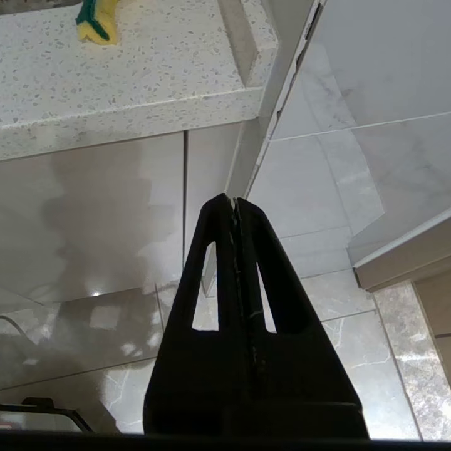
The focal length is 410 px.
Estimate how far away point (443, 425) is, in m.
1.05
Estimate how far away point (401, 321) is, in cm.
110.7
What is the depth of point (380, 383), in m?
1.06
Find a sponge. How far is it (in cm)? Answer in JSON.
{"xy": [96, 22], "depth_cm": 28.7}
